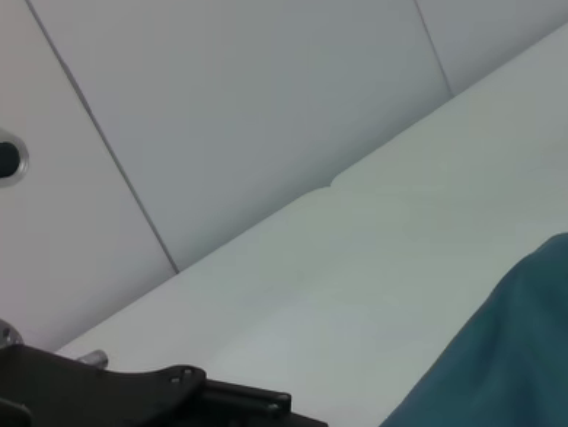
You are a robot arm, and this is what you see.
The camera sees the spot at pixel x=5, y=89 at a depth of 82 centimeters.
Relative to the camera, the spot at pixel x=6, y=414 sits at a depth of 35 centimeters.
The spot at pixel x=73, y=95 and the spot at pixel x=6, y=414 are 54 centimeters apart.
